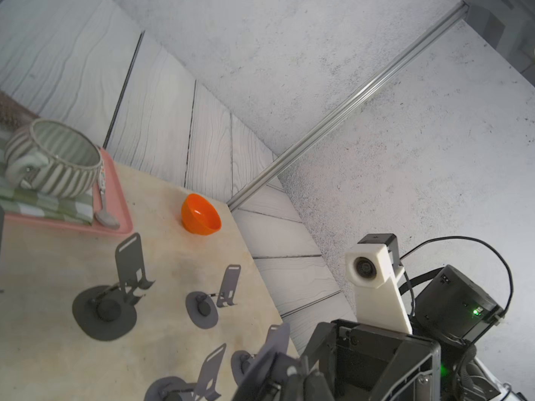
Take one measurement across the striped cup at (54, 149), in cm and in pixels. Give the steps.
Actual size ≈ 10.7 cm
Edges: (44, 192), (62, 123)
Apparent size = √((62 - 44)² + (192 - 123)²) = 71 px
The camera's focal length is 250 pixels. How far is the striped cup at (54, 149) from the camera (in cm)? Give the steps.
Distance from the camera = focal length · actual size / apparent size = 250 · 10.7 / 71 = 37.7 cm
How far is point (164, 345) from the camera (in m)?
0.433
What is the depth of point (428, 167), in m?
0.732
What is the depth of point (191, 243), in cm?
64.4
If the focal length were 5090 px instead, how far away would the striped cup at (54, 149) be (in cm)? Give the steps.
Distance from the camera = focal length · actual size / apparent size = 5090 · 10.7 / 71 = 767.1 cm
